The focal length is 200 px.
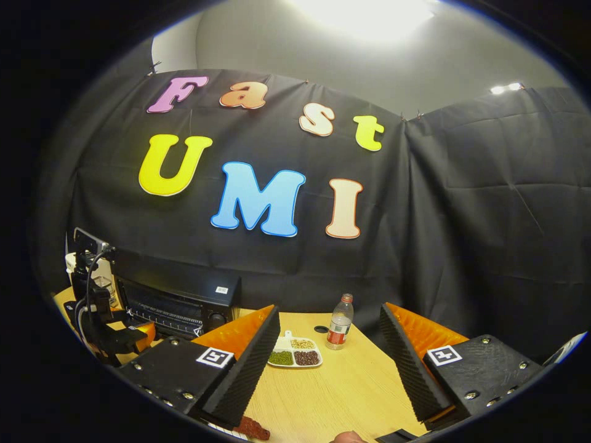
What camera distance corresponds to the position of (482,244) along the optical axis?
2.041 feet

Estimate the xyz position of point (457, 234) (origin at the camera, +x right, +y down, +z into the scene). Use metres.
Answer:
(0.821, 0.074, 0.756)

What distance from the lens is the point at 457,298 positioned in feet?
2.20

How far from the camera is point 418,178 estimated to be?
1.02 metres

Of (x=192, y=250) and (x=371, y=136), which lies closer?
(x=192, y=250)

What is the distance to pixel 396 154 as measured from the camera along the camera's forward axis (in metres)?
1.08

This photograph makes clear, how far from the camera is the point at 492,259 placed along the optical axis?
1.836 ft

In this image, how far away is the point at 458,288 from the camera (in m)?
0.68

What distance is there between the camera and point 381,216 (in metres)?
0.97

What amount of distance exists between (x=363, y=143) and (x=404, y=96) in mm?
861

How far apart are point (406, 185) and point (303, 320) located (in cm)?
100.3

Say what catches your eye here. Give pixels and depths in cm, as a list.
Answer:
- oven (178,301): 33.8 cm

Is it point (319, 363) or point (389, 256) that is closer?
point (319, 363)

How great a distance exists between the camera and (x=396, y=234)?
96.7cm

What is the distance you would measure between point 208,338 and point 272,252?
0.69m

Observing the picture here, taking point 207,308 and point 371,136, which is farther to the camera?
point 371,136

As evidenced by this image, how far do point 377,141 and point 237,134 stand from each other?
813 millimetres

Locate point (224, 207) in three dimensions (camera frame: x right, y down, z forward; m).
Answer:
(-0.282, -0.062, 0.742)
